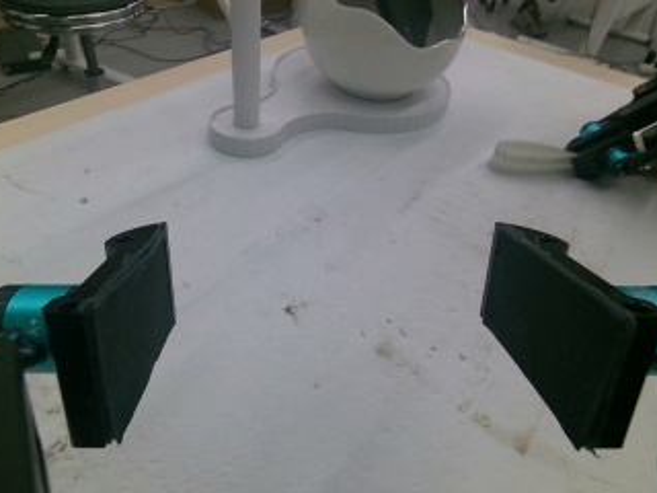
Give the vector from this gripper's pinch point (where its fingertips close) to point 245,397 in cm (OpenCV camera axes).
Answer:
(-3.6, 5.9, 7.8)

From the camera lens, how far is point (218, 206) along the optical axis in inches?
11.17

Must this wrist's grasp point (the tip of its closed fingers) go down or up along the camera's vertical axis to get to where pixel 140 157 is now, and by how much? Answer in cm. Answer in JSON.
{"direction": "up", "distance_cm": 7.2}

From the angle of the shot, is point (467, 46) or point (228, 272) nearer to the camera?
point (228, 272)

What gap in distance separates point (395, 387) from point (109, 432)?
0.155 m

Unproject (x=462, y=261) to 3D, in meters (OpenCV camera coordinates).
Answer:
(0.080, 0.009, 0.276)

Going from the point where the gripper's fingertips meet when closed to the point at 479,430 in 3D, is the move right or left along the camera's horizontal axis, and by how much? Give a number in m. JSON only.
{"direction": "right", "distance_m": 0.064}

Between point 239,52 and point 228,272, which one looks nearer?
point 228,272

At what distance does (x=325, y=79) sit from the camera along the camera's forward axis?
0.413 meters

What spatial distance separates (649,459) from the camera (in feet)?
0.655

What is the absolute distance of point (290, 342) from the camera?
21.6cm

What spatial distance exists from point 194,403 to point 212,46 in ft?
6.966

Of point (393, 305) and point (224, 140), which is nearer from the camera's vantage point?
point (393, 305)

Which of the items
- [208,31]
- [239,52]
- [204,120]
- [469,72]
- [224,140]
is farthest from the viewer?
[208,31]

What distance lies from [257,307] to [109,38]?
221.4cm

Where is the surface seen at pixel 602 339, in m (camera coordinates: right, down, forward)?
(0.044, 0.015, 0.075)

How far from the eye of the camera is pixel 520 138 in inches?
16.13

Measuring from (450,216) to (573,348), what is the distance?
233 millimetres

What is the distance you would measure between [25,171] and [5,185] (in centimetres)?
1.8

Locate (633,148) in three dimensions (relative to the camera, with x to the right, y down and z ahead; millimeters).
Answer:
(217, -70, 337)

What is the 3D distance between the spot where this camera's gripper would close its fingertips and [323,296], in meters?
0.129

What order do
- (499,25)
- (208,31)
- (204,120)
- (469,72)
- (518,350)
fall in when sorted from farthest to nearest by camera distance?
(499,25)
(208,31)
(469,72)
(204,120)
(518,350)

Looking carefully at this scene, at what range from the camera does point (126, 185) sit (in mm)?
287

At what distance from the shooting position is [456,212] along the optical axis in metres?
0.311

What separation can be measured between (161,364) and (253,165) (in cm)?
17.1

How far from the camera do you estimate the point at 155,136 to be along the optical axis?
1.100 ft

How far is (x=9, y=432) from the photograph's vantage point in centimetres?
4.7
